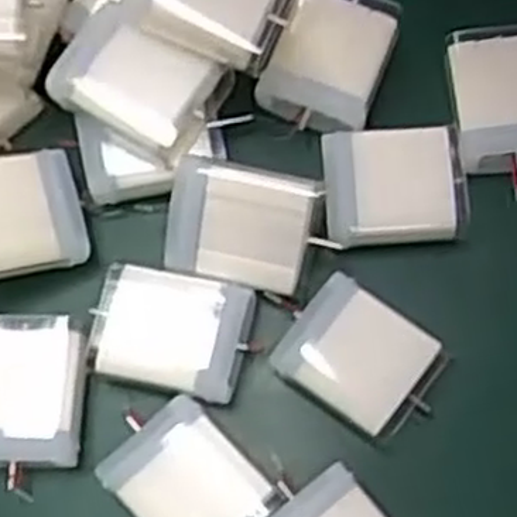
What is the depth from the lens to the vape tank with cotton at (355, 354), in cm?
35.6
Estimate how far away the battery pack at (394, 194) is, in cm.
36.8
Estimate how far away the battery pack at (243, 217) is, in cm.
35.2
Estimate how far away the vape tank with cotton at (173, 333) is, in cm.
35.5
